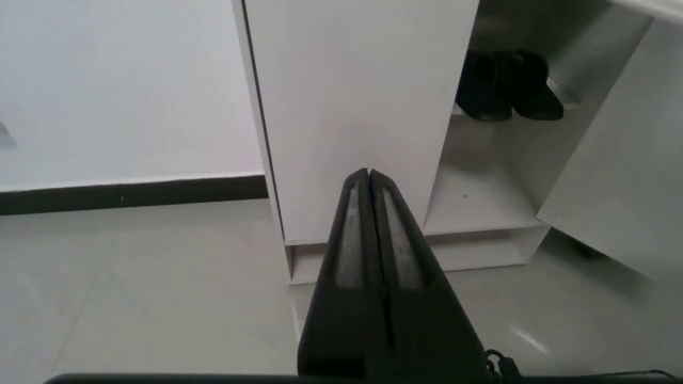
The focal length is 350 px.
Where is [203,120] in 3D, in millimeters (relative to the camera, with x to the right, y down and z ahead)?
(-299, -164, 759)

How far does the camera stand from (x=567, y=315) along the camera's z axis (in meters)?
0.723

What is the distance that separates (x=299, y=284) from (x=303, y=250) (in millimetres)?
79

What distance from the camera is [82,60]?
65.0cm

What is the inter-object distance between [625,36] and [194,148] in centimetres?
81.4

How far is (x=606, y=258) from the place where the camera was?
32.09 inches

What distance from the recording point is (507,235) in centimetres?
82.1

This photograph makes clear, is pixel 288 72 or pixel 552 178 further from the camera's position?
pixel 552 178

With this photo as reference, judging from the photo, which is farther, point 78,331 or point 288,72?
point 78,331

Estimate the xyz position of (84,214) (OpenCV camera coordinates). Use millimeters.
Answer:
(-646, 51, 872)

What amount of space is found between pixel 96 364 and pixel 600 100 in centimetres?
98.6

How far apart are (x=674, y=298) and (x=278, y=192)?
887 mm

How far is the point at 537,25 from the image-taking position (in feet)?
2.191

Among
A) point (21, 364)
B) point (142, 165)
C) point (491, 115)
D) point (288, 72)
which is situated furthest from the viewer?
point (142, 165)

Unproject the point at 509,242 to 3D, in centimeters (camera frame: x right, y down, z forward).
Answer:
(39.7, 11.2, 81.1)

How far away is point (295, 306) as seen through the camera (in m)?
0.726

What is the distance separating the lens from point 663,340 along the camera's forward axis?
27.20 inches

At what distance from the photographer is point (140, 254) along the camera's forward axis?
31.64 inches

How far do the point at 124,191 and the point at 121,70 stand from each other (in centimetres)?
31.5

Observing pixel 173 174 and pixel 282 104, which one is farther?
pixel 173 174

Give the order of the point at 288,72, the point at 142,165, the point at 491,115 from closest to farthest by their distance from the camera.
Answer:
the point at 288,72
the point at 491,115
the point at 142,165

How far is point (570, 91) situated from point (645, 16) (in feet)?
0.503

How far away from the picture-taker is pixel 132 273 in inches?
30.35
